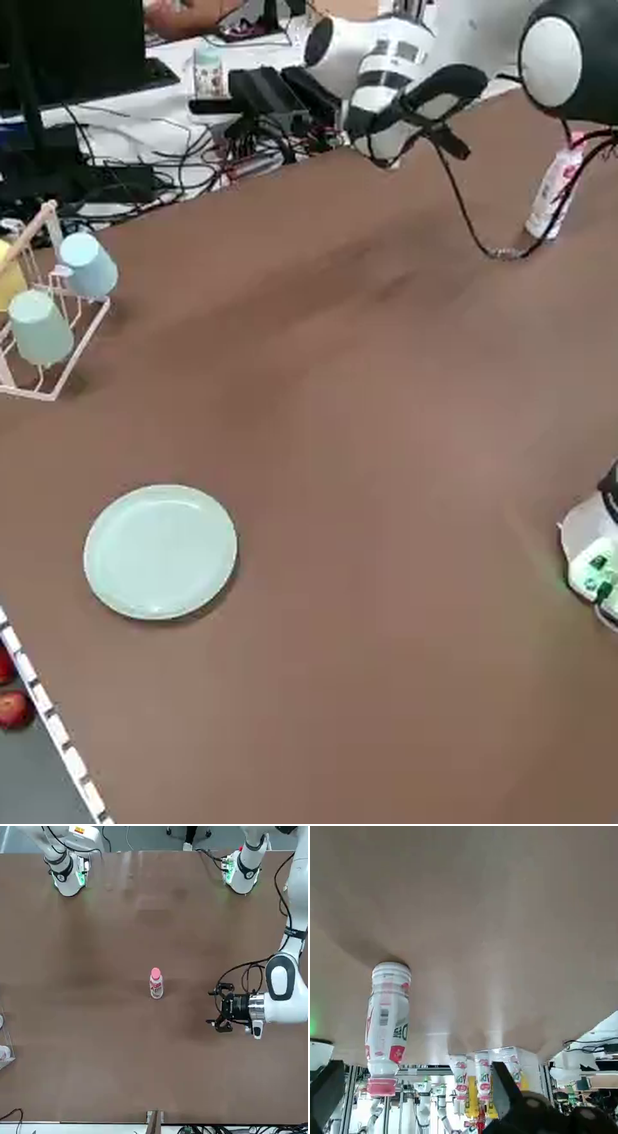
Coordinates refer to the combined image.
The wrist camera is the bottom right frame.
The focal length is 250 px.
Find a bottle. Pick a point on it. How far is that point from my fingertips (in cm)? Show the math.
Where the fingertips would meet: at (419, 1064), depth ≈ 15.6 cm
Bottle: at (386, 1025), depth ≈ 36.2 cm
Ahead = object depth - fingertip depth = 36.2 - 15.6 = 20.6 cm
Right of the fingertips ≈ -5.8 cm
Down from the fingertips ≈ 1.1 cm
Straight-line distance = √(ahead² + right² + down²) = √(20.6² + (-5.8)² + 1.1²) = 21.4 cm
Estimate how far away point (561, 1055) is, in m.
1.155
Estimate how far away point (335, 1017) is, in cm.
69.6
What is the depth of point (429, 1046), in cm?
103.8
